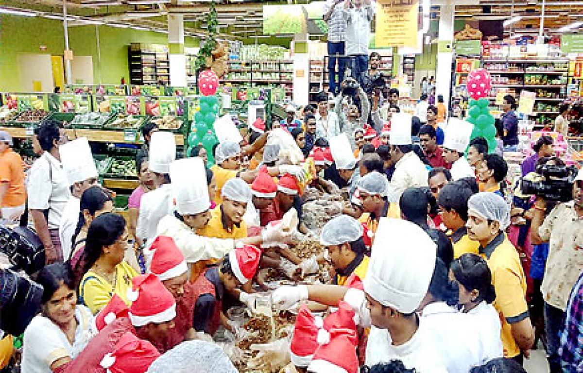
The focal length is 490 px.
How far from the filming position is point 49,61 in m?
17.2

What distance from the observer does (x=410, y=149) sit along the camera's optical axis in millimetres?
5125

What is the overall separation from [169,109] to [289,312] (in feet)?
14.5

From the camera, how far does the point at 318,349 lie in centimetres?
166

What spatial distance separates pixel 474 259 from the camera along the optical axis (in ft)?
6.89

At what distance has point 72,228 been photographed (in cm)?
316

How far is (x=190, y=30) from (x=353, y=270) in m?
21.3

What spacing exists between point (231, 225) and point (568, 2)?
1411 centimetres

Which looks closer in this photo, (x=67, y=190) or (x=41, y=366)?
(x=41, y=366)

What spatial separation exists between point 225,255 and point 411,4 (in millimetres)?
6184

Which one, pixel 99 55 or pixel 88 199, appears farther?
pixel 99 55

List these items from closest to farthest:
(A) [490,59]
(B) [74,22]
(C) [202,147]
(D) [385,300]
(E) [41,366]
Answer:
(D) [385,300], (E) [41,366], (C) [202,147], (A) [490,59], (B) [74,22]

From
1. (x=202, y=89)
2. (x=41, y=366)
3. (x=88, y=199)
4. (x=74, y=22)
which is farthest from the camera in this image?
(x=74, y=22)

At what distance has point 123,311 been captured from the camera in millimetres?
2096

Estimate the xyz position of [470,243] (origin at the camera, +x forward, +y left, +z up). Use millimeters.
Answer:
(2736, -996, -315)

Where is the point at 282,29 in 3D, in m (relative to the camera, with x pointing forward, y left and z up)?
(12.22, 0.22, 3.89)

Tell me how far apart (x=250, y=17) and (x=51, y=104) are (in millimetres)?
13322

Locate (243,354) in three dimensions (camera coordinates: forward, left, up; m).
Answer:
(2.48, 0.24, -0.85)

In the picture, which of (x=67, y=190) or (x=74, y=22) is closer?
(x=67, y=190)

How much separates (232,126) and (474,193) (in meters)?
3.30

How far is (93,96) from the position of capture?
699 cm

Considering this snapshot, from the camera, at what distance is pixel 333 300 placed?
2.19 m

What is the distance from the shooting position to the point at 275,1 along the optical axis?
1485 cm
